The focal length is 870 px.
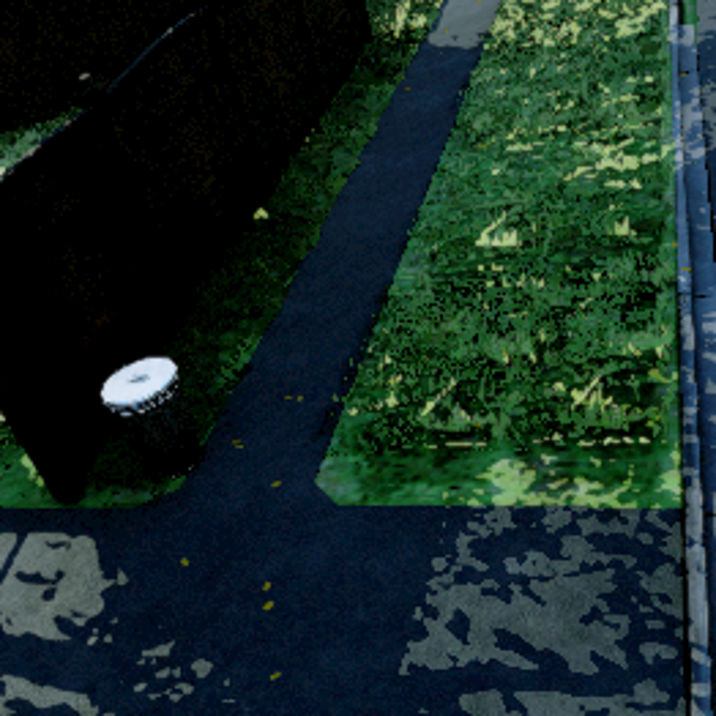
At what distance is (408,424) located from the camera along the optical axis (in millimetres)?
7461

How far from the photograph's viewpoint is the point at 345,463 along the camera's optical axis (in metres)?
7.20

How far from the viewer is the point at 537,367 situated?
761 centimetres

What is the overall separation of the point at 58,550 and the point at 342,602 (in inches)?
106

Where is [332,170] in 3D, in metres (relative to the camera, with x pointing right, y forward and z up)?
(-0.40, 12.84, 2.43)

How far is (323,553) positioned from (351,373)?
2.37 metres

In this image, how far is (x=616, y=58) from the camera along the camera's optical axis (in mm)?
13645

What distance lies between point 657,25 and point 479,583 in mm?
11225

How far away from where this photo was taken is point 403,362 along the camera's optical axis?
830 cm

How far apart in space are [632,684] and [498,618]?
36.3 inches

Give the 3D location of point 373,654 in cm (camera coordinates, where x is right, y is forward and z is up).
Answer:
(10, 543, -194)

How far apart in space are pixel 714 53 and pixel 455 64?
4.00m

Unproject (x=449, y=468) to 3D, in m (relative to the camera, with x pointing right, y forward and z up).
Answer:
(0.71, 6.86, -0.91)

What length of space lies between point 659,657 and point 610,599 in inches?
20.4

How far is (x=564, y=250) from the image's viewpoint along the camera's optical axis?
9.40 m

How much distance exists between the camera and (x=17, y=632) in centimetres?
632

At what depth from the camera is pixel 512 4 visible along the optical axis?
56.6 ft

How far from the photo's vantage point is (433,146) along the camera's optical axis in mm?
12570
